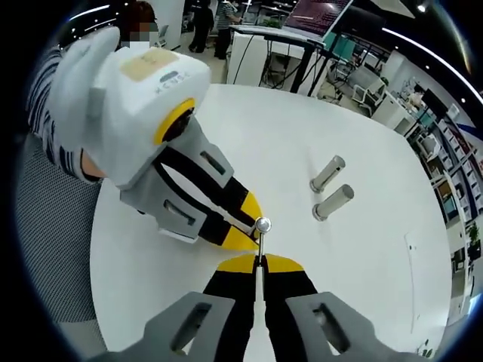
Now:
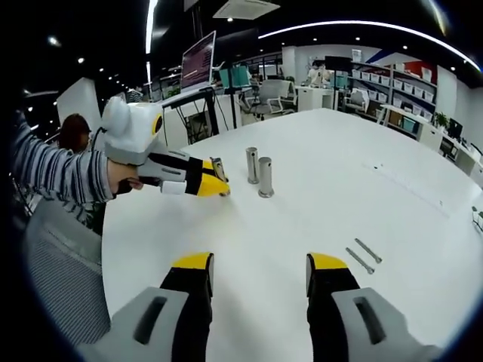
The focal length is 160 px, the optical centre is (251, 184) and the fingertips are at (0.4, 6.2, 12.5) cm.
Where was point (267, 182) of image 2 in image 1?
[331, 208]
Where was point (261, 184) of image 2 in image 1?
[323, 202]
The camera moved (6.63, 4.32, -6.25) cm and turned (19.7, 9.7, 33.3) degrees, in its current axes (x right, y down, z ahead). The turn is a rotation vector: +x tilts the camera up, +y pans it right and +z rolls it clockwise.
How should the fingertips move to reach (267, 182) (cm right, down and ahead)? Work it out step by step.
Match in image 1: (331, 208)
Lens distortion: too large to triangulate
Estimated depth: about 24.9 cm
Right of the camera = (x - centre x) * depth / focal length = (267 - 251) * 24.9 / 160 = 2.5 cm
Down from the camera = (y - centre y) * depth / focal length = (182 - 184) * 24.9 / 160 = -0.3 cm
From the fingertips = (right, down, depth) - fingertips = (2.5, -0.3, 24.9) - (0.4, 6.2, 12.5) = (2.1, -6.5, 12.4) cm
Between the fingers? no
